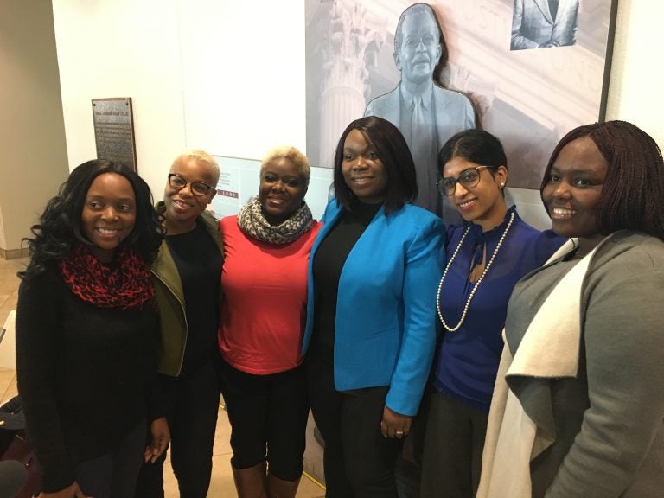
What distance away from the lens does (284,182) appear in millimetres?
1726

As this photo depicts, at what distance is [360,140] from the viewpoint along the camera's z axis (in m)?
1.56

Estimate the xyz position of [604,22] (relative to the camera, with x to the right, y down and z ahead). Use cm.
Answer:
(72, -59, 126)

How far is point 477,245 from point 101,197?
1.08m

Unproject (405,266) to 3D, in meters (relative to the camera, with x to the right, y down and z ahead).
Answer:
(0.23, 0.06, 1.50)

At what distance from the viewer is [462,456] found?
1408 millimetres

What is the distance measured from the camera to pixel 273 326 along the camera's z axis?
170 cm

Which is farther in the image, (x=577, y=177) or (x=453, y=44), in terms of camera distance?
(x=453, y=44)

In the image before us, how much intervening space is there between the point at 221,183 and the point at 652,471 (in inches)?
98.4

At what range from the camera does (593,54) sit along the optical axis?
1.29m

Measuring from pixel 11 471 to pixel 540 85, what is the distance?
1594mm

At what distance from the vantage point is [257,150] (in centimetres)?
259

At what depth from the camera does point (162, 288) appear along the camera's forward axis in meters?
1.54

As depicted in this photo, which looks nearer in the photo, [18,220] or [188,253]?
[188,253]

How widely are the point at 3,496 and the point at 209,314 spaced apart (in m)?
0.90

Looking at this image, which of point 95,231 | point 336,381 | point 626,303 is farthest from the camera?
point 336,381

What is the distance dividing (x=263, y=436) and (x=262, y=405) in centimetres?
15

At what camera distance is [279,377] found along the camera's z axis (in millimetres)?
1753

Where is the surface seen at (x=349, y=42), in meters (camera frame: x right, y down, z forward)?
(0.07, -0.86, 1.99)

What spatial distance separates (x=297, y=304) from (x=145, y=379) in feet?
1.80

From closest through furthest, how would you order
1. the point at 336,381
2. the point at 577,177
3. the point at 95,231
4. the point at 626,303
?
the point at 626,303 < the point at 577,177 < the point at 95,231 < the point at 336,381

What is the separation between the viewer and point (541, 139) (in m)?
1.44

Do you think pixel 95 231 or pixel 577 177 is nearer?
pixel 577 177
